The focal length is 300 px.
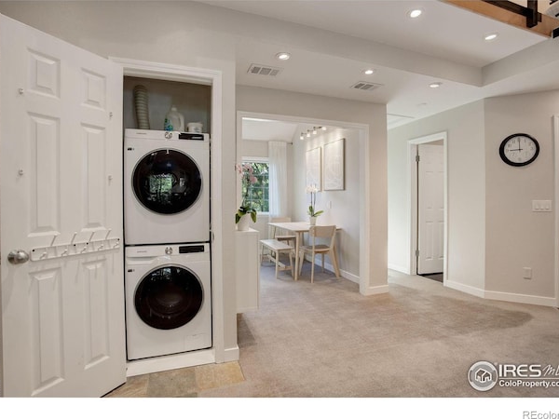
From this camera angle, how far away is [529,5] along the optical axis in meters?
1.98

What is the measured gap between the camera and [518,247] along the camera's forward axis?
140 inches

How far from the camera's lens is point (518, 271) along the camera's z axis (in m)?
3.56

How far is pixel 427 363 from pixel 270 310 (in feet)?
5.35

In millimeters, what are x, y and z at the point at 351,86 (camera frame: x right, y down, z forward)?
(792, -1349, 3312)

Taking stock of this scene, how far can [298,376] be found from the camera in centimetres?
205

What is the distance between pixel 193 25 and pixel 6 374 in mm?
2324

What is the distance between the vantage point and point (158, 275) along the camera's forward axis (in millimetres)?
2202

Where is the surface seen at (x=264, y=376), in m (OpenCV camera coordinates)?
(-0.10, 1.13, 2.06)

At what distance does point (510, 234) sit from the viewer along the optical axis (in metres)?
3.59

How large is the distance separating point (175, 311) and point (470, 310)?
302 cm

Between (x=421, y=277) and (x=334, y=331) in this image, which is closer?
(x=334, y=331)

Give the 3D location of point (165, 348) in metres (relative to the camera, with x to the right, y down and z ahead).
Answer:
(-0.83, 1.02, 2.23)

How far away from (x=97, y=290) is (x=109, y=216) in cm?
46

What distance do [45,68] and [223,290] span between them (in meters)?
1.69

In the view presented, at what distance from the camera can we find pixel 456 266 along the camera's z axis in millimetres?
4071

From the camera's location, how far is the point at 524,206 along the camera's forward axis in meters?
3.51

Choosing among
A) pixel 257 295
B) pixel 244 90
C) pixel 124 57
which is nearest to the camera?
pixel 124 57

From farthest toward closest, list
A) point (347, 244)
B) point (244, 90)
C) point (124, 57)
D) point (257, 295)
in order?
point (347, 244) > point (244, 90) > point (257, 295) > point (124, 57)

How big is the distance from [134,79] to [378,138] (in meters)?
2.82

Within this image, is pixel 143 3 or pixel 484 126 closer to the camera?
pixel 143 3

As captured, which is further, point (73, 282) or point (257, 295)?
point (257, 295)

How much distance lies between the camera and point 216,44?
2.23 meters
